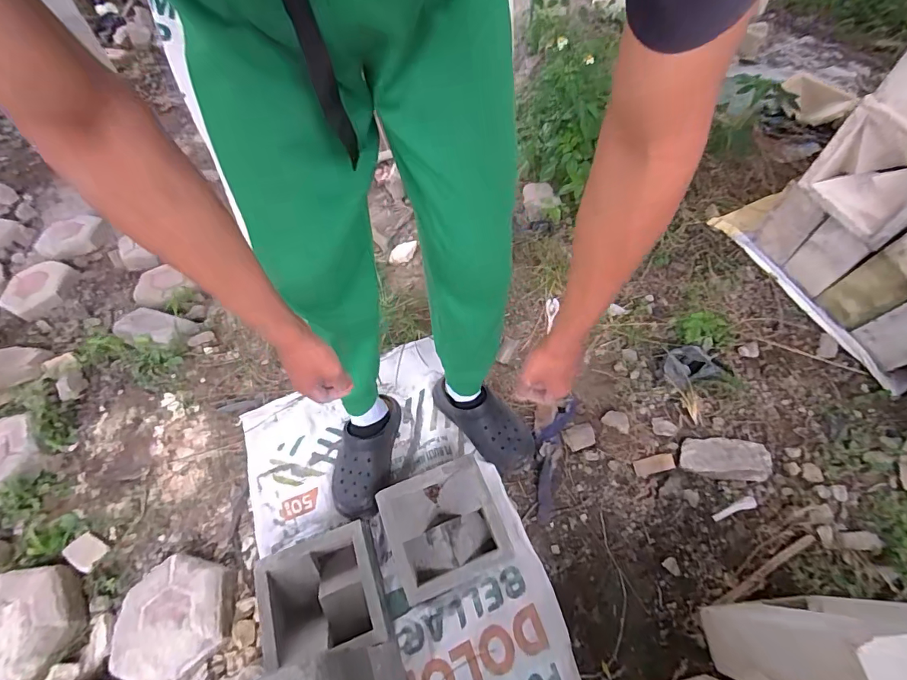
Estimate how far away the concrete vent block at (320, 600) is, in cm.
78.0
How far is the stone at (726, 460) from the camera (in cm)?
88.7
